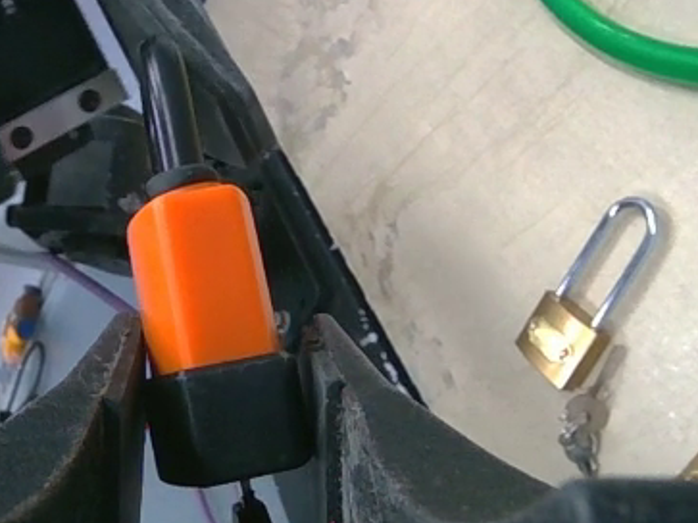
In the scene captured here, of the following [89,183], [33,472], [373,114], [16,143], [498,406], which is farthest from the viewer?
[373,114]

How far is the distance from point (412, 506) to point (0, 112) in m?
0.169

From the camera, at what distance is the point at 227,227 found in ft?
0.391

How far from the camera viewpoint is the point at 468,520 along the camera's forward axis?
0.206ft

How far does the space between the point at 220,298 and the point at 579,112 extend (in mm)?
263

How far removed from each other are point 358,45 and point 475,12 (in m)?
0.095

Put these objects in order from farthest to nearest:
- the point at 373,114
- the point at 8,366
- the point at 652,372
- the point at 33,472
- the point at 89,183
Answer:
the point at 8,366
the point at 373,114
the point at 89,183
the point at 652,372
the point at 33,472

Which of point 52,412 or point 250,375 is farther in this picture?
point 250,375

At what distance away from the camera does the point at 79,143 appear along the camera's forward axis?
213 millimetres

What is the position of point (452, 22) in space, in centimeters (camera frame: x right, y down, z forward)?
(5.0, -11.8, 42.0)

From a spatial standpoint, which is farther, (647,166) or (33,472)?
(647,166)

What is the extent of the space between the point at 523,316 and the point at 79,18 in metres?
0.221

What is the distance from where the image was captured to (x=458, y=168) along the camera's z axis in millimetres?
401

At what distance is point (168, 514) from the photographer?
1.857ft

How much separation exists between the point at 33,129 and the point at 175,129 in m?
0.098

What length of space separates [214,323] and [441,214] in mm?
295

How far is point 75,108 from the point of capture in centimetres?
20.7

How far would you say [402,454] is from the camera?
8.7 centimetres

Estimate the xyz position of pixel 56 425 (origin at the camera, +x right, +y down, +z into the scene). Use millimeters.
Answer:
(-33, 19, 91)

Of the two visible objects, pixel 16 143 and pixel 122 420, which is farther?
pixel 16 143

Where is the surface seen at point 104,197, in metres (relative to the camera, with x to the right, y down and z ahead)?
(-0.128, -0.034, 0.425)

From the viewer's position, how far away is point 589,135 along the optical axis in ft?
1.121

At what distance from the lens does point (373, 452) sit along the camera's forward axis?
0.291ft
